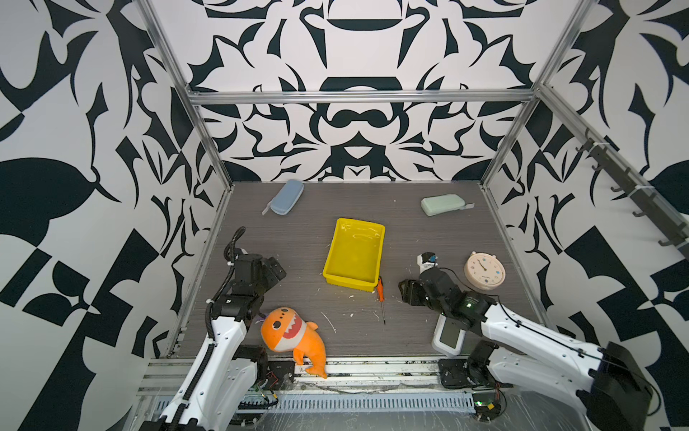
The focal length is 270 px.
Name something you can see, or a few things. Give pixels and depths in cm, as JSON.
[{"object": "orange shark plush toy", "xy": [283, 330], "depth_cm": 74.6}, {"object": "yellow plastic bin", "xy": [354, 261], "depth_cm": 97.9}, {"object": "blue zipper case", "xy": [284, 201], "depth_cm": 113.9}, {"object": "pink alarm clock", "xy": [485, 271], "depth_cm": 93.0}]
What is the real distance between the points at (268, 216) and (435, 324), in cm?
73.2
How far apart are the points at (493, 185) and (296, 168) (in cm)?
90.4
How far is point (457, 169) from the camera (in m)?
1.233
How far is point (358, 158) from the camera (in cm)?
119.2
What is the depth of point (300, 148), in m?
1.142
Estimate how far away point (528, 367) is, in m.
0.575
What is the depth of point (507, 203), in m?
1.139
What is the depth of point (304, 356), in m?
0.758
